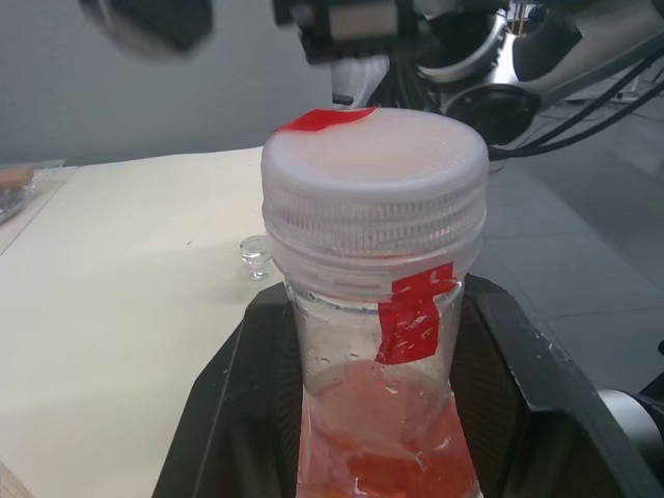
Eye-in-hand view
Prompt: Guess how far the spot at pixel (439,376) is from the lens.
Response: 3.0 inches.

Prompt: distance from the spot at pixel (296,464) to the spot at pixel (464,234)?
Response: 1.8 inches.

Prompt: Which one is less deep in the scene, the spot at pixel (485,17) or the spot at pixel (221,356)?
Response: The spot at pixel (221,356).

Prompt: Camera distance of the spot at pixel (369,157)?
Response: 2.6 inches.

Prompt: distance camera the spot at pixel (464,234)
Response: 2.4 inches.

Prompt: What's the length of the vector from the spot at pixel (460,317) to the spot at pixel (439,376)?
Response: 0.5 inches.

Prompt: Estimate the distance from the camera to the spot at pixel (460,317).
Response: 2.9 inches.

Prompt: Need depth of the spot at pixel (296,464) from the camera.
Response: 2.7 inches.

